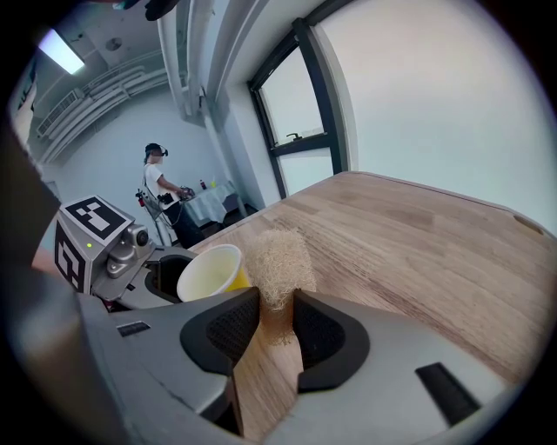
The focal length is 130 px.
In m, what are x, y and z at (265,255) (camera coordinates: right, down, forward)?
(-0.012, 0.029, 0.107)

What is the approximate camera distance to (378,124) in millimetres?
512

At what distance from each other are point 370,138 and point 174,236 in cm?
277.6

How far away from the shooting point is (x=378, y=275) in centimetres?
13.3

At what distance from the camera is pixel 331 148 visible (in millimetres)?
752

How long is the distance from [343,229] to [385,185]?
0.250 m

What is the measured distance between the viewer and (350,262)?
164mm

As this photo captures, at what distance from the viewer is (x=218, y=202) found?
1452 mm

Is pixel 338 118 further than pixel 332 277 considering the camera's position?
Yes

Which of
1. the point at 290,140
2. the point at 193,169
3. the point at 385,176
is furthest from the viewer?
the point at 193,169

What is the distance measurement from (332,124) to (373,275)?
853 millimetres

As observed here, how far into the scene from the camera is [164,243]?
3.402ft

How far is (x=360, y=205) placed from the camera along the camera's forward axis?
10.63 inches

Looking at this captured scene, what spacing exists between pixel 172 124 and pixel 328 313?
2.539 meters

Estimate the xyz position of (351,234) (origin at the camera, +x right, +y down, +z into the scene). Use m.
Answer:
(0.124, 0.022, 0.208)

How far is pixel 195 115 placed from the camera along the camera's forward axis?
58.28 inches

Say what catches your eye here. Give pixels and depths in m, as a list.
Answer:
- scrubber [277,256]: 0.107 m

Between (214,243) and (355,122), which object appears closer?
(214,243)
